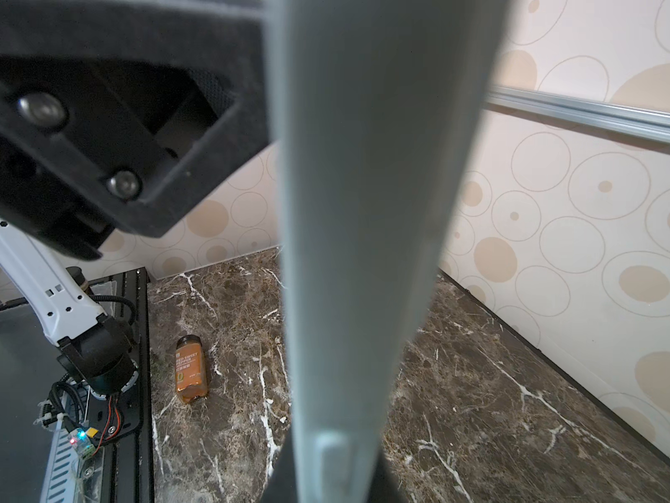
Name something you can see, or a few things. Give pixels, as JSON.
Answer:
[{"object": "case", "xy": [363, 219]}]

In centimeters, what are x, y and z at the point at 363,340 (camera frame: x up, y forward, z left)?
(-1.1, 3.7, -0.4)

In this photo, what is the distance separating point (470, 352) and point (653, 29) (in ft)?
1.789

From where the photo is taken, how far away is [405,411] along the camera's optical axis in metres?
0.490

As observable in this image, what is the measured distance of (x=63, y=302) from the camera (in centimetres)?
37.0

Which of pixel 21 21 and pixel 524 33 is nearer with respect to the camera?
pixel 21 21

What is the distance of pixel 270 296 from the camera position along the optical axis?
2.219 feet

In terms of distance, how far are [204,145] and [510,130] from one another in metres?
0.684

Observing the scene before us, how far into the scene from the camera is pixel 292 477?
0.063 m

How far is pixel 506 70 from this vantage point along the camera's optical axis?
55.9cm

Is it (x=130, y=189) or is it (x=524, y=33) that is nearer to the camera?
(x=130, y=189)

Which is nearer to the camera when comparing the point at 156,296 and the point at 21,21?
the point at 21,21

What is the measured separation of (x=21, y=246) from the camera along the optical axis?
1.103 ft

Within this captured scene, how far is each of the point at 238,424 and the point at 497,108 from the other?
2.465 ft

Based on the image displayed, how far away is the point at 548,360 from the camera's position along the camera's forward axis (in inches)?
23.40

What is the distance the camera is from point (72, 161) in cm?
6.7

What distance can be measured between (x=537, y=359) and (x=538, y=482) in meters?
0.232

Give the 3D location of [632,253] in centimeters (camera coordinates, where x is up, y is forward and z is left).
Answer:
(-0.2, 46.7, -48.6)
